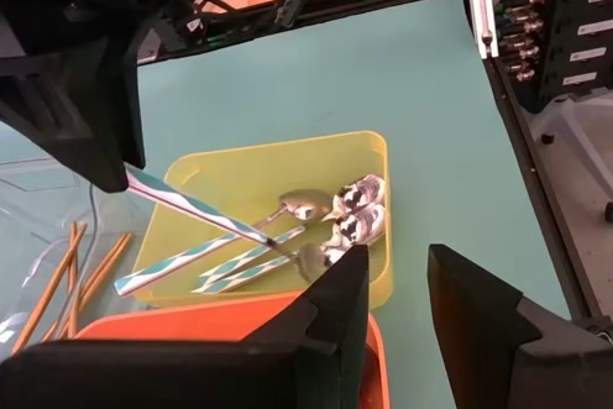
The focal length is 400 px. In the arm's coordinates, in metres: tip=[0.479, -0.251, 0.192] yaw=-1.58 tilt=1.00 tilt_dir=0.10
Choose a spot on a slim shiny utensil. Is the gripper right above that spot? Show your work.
Slim shiny utensil: pixel (304, 204)
Where the gripper would land: (428, 393)
Error right in the image ≈ -0.085 m
Error up in the image ≈ 0.140 m
Image right, in the arm's axes = (cos(yaw), sin(yaw)) = (cos(-1.58), sin(-1.58)) = (-0.009, -1.000)
Image up, in the arm's axes = (-sin(yaw), cos(yaw)) = (1.000, -0.009)
Move = error right × image right + error up × image up = -0.085 × (-0.009, -1.000) + 0.140 × (1.000, -0.009) = (0.141, 0.084) m
Target = tip + move = (0.479, -0.251) + (0.141, 0.084) = (0.620, -0.167) m
Distance to move = √(0.141² + 0.084²) = 0.164 m
Lined up (within 0.02 m)? 0.164 ≥ 0.02, so no
